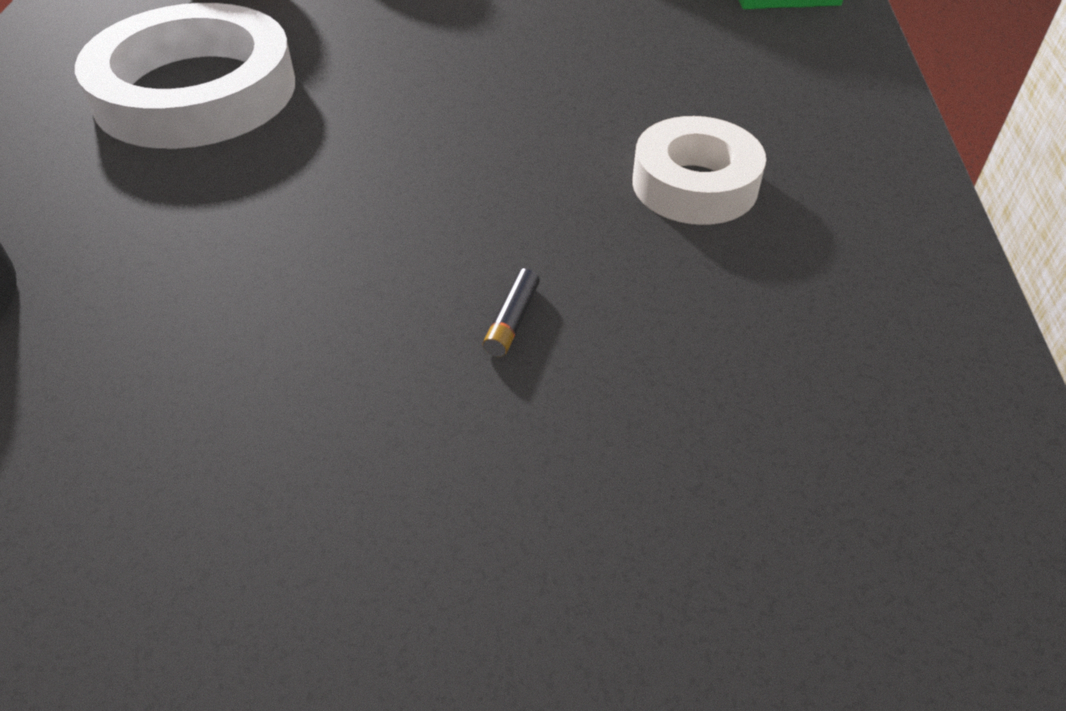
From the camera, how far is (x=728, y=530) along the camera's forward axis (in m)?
0.30

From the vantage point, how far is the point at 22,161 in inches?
17.50

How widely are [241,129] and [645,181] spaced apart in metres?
0.21

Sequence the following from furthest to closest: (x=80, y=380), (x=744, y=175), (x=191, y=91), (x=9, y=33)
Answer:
(x=9, y=33)
(x=191, y=91)
(x=744, y=175)
(x=80, y=380)

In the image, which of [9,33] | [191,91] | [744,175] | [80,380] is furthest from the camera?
[9,33]

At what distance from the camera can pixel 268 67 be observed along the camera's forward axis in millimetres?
461

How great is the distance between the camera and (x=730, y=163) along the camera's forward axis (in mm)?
426

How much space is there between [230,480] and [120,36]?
11.85 inches

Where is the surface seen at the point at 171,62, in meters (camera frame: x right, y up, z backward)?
(-0.211, 0.172, -0.509)

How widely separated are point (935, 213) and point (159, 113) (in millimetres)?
385

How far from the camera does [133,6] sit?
0.56 meters

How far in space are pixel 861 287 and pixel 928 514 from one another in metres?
0.12

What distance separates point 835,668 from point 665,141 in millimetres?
256

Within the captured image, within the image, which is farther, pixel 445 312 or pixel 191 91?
pixel 191 91

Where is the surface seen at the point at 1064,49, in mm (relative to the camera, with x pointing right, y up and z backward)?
(498, 286, -816)

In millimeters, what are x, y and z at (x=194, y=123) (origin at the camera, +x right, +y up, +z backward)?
(-172, 118, -444)

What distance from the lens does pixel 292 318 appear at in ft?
1.22

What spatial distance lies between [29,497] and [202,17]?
0.31 metres

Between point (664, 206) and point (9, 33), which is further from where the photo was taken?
point (9, 33)

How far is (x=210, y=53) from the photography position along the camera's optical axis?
513 mm

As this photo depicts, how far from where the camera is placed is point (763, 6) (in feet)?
1.82

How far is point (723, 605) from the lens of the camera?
28.4 cm

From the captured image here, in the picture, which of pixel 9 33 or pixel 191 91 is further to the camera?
pixel 9 33
